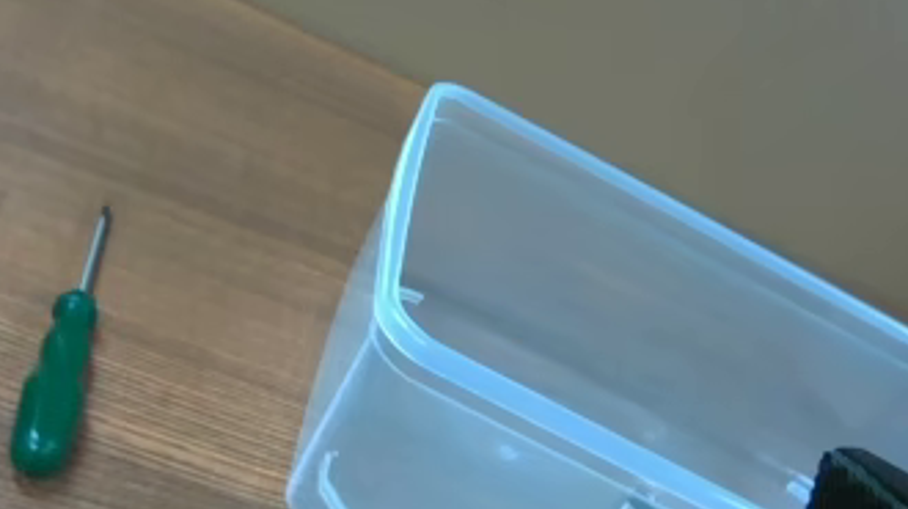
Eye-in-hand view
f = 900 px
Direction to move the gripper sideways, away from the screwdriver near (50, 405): right.
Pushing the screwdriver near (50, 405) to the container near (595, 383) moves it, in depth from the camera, farther
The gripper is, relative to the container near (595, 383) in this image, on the left.
